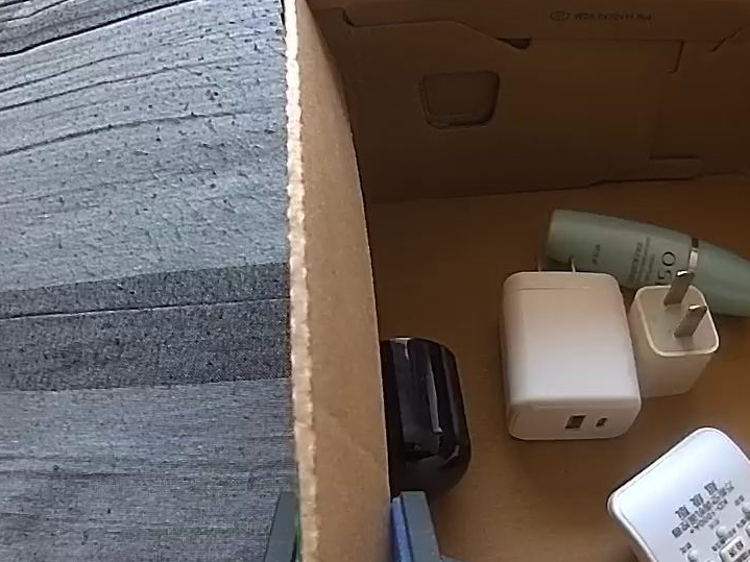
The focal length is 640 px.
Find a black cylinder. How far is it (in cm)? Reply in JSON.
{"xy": [421, 406], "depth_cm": 18.2}
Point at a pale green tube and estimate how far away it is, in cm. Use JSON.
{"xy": [648, 259], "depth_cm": 21.2}
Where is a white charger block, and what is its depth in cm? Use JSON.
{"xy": [563, 358], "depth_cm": 18.9}
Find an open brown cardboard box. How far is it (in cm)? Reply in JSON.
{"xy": [323, 275], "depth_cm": 12.0}
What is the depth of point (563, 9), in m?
0.19
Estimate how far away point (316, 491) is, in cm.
9.0
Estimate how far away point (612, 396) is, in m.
0.18
